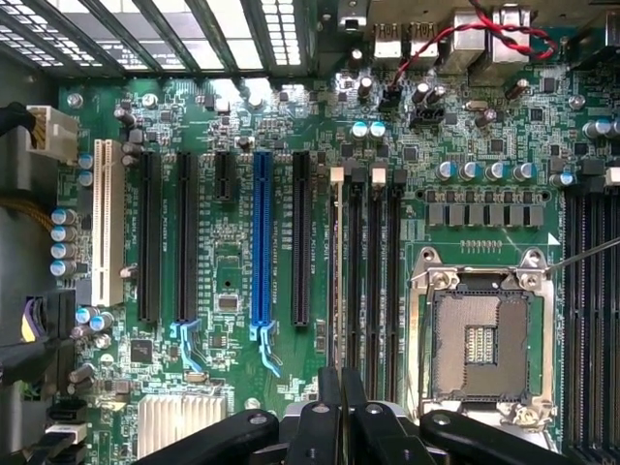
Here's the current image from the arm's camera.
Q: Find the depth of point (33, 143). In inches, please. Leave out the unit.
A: 7.2
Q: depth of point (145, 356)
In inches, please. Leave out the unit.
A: 8.1
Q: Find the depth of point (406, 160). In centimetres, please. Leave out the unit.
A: 20.3
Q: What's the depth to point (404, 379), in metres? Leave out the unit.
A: 0.202
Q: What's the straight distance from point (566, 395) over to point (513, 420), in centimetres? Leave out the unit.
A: 3.2
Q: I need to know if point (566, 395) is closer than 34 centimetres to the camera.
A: yep
